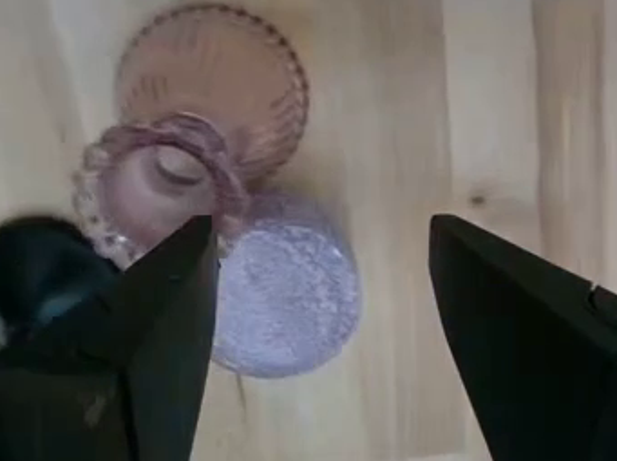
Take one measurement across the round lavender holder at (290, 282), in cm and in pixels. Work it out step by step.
Physical size ~ 6.6 cm
Edges: (282, 377), (298, 197)
Size in pixels = sqrt((298 - 282)**2 + (377 - 197)**2) = 181 px
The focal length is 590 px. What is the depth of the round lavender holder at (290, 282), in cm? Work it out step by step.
Distance = focal length * physical size / size in pixels = 590 * 6.6 / 181 = 21.5 cm
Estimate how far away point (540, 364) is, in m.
0.07
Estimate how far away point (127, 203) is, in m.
0.14
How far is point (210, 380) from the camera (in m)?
0.26
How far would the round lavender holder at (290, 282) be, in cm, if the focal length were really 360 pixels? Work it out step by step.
Distance = focal length * physical size / size in pixels = 360 * 6.6 / 181 = 13.1 cm
